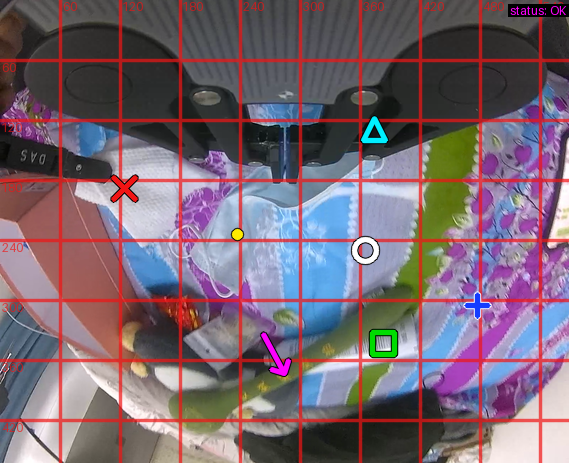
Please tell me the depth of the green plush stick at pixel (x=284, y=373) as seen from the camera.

32.5 centimetres.

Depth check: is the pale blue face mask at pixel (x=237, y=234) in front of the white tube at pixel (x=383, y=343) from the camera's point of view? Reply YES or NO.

YES

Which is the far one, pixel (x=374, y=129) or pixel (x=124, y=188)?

The more distant is pixel (x=124, y=188).

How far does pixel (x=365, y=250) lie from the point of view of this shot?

Roughly 26.2 centimetres from the viewpoint.

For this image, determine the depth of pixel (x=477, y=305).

Depth: 28.0 centimetres.

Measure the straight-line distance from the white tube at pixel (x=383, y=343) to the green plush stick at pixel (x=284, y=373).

Just about 13.7 centimetres.

